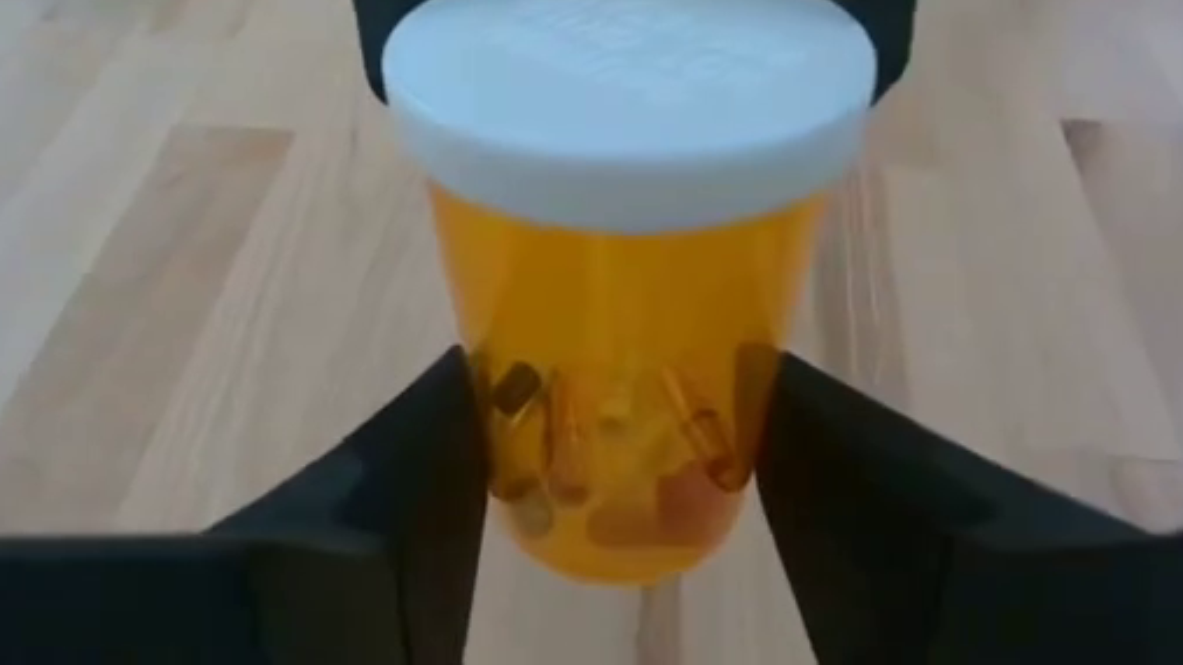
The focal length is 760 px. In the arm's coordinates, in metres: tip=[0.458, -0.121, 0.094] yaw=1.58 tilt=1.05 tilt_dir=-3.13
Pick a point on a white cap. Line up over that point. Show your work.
White cap: at (628, 92)
Spot straight below the gripper: (624, 383)
Gap right in the image ≈ -0.003 m
Gap up in the image ≈ -0.005 m (as if seen from straight overhead; perspective puts the point's pixel above the landing spot)
Image right, in the arm's axes = (cos(yaw), sin(yaw)) = (cos(1.58), sin(1.58)) = (-0.009, 1.000)
Image up, in the arm's axes = (-sin(yaw), cos(yaw)) = (-1.000, -0.009)
Move = gap right × image right + gap up × image up = -0.003 × (-0.009, 1.000) + (-0.005) × (-1.000, -0.009) = (0.005, -0.003) m
Goal = tip + move = (0.458, -0.121) + (0.005, -0.003) = (0.463, -0.124) m
Length of the move = √(0.005² + (-0.003)²) = 0.006 m
Lined up before moving (within 0.02 m)? 0.006 < 0.02, so yes
